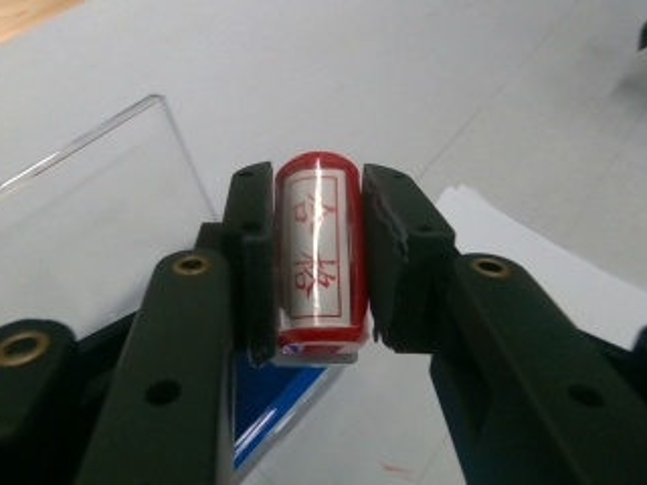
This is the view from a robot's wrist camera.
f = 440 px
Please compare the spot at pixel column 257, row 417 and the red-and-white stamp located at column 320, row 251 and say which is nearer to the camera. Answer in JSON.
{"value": "red-and-white stamp located at column 320, row 251"}
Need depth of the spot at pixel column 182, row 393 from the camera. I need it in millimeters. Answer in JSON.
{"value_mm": 52}
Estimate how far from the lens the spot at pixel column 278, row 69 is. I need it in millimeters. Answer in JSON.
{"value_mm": 322}
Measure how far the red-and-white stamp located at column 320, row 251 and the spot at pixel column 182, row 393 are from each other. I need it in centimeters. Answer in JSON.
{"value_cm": 5.5}
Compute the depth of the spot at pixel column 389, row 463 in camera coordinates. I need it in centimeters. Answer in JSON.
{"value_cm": 19.9}
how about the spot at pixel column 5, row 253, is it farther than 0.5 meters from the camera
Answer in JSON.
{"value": false}
